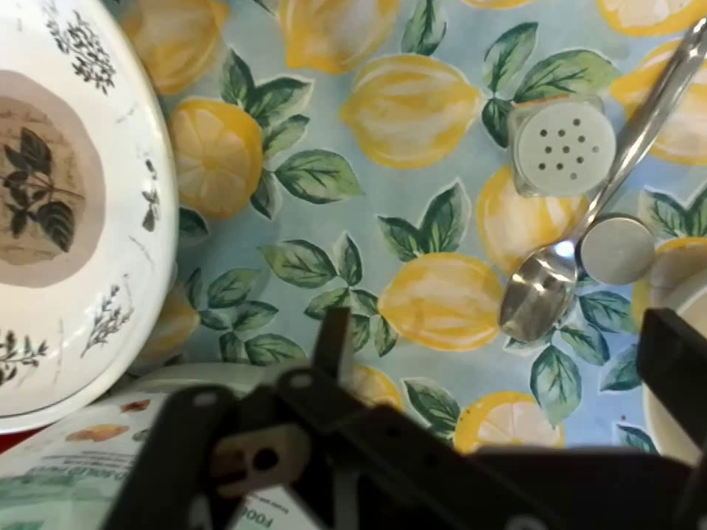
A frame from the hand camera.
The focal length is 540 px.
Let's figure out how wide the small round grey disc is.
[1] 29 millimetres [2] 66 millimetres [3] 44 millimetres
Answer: [3]
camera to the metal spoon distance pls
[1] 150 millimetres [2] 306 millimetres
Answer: [2]
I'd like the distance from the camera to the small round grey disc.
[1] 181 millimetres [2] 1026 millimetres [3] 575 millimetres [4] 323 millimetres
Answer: [4]
